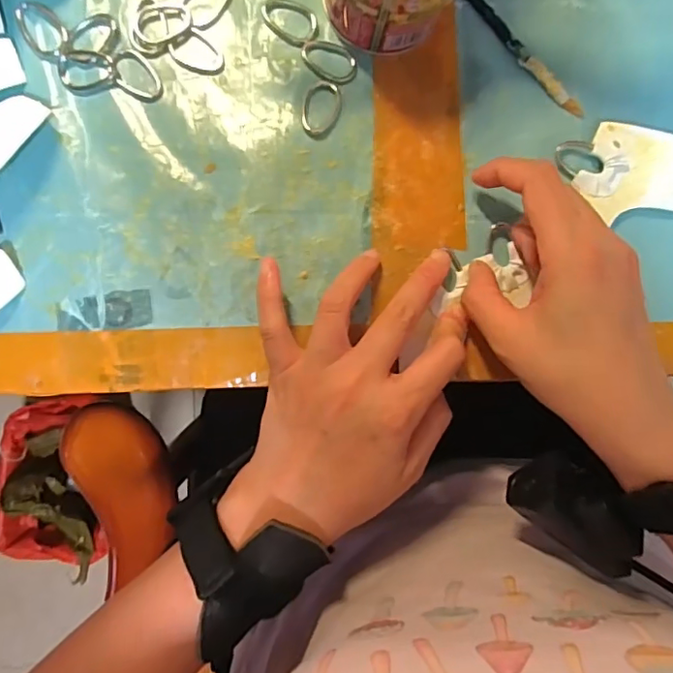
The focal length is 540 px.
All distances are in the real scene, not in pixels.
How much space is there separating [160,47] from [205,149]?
0.180 feet

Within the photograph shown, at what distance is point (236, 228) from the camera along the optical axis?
0.289m

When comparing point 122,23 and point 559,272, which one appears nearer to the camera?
point 559,272

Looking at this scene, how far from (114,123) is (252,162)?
7.3cm

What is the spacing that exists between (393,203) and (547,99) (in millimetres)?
104

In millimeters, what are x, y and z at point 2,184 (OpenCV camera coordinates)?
(-169, -77, 281)

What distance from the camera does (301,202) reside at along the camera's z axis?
0.290 meters

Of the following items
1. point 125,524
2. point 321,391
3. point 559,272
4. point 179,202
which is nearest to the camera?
point 559,272

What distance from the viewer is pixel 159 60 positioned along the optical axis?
28.2cm

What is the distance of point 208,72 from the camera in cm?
28.5

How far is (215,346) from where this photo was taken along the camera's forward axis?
0.966ft

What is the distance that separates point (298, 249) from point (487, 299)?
0.103m

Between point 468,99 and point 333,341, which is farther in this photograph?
point 468,99

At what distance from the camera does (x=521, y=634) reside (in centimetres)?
21.5

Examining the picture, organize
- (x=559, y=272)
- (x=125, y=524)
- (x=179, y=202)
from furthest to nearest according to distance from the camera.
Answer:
1. (x=125, y=524)
2. (x=179, y=202)
3. (x=559, y=272)

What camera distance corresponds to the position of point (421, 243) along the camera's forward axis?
0.298 m

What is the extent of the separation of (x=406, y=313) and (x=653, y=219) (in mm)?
162

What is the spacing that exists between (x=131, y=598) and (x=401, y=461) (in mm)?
151

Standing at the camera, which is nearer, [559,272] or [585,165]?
[559,272]

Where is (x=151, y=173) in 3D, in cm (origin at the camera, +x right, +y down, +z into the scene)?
(-9.6, -8.5, 28.6)

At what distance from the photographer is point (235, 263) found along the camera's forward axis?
0.955ft

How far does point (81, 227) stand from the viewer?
0.937ft

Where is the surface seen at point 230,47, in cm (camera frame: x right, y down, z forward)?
(-5.4, -15.0, 28.4)
